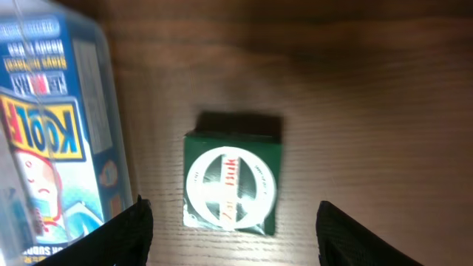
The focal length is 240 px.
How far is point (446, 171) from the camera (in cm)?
15.7
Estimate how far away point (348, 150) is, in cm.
16.3
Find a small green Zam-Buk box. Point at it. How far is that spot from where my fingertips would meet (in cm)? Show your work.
Where the fingertips would meet: pixel (233, 220), depth ≈ 9.5 cm
Small green Zam-Buk box: pixel (232, 161), depth ≈ 14.8 cm
Ahead = object depth - fingertip depth = 14.8 - 9.5 = 5.3 cm
Right of the fingertips ≈ -0.1 cm
Down from the fingertips ≈ -1.7 cm
Straight-line distance = sqrt(ahead^2 + right^2 + down^2) = sqrt(5.3^2 + (-0.1)^2 + (-1.7)^2) = 5.6 cm
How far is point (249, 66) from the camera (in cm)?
16.0
